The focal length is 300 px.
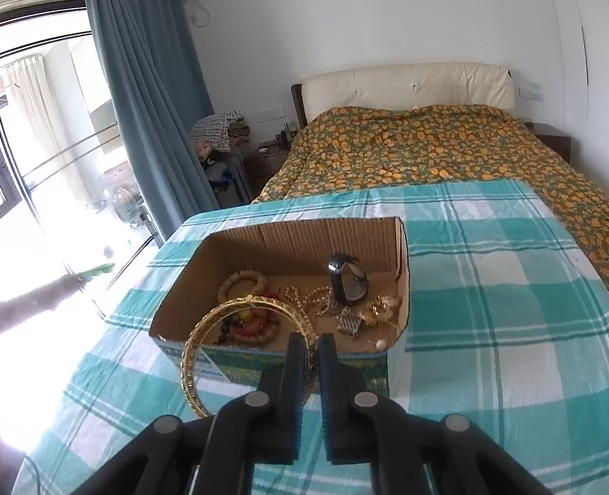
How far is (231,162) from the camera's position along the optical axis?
7.443 feet

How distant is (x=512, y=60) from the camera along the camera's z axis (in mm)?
1551

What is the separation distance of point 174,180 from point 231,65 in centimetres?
124.8

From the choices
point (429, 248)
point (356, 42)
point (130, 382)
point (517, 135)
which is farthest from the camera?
point (356, 42)

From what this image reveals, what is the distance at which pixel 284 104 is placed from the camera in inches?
89.65

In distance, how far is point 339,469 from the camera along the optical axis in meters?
0.212

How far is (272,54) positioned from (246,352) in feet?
8.049

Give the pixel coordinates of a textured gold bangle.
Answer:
(191, 352)

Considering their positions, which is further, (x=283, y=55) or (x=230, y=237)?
(x=283, y=55)

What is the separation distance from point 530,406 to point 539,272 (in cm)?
20.9

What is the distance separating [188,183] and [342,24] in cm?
166.2

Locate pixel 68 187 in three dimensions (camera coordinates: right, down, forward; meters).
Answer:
(-2.394, -0.649, 2.253)

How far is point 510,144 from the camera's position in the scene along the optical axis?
1407 millimetres

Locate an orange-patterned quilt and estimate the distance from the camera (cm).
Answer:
(434, 150), 151.4 cm

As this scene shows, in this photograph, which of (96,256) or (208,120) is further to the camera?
(96,256)

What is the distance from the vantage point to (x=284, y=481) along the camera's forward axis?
211mm

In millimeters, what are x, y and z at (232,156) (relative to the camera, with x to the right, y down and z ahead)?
(-584, -736, 2266)

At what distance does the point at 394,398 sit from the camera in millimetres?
259

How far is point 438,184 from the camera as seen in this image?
0.604 meters
